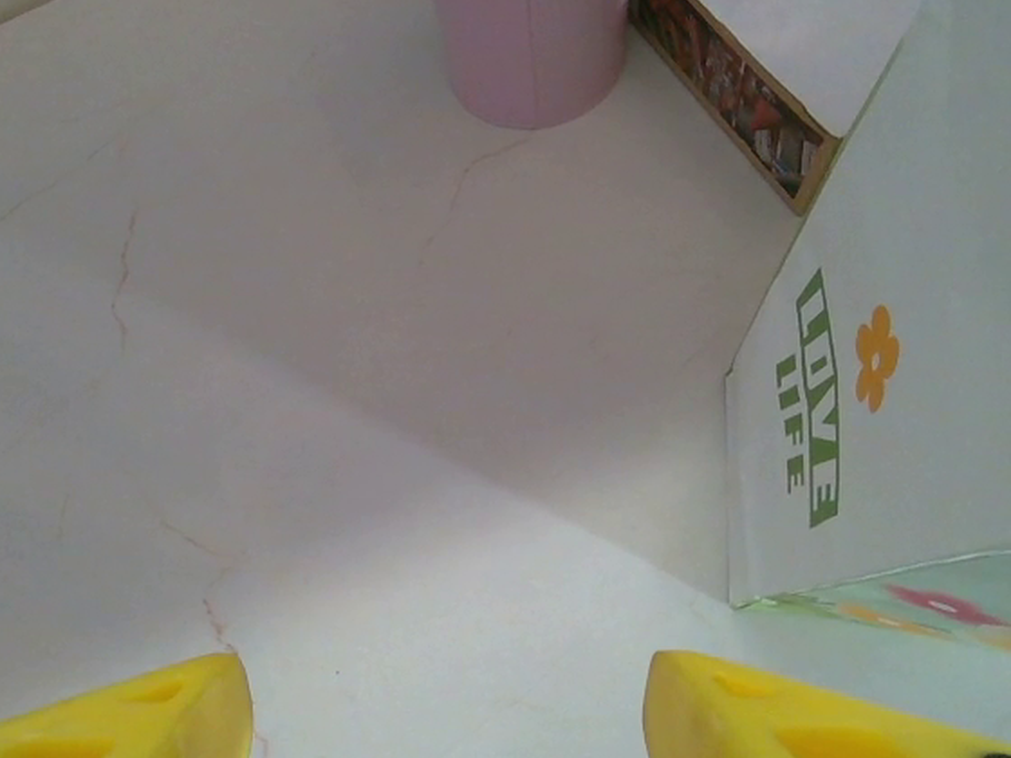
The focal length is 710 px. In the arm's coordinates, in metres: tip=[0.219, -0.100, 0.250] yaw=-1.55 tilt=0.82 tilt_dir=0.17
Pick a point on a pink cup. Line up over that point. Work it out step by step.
Pink cup: at (535, 56)
Going straight down, the gripper lands at: (536, 688)
Gap right in the picture ≈ 0.021 m
Gap up in the picture ≈ 0.300 m
Picture right, in the arm's axes = (cos(yaw), sin(yaw)) = (cos(-1.55), sin(-1.55)) = (0.021, -1.000)
Picture up, in the arm's axes = (-sin(yaw), cos(yaw)) = (1.000, 0.021)
Move = gap right · picture right + gap up · picture up = 0.021 · (0.021, -1.000) + 0.300 · (1.000, 0.021) = (0.300, -0.015) m
Target = tip + move = (0.219, -0.100) + (0.300, -0.015) = (0.519, -0.115) m
Length of the move = √(0.300² + (-0.015)²) = 0.300 m
Lined up already (within 0.02 m)? 0.300 ≥ 0.02, so no
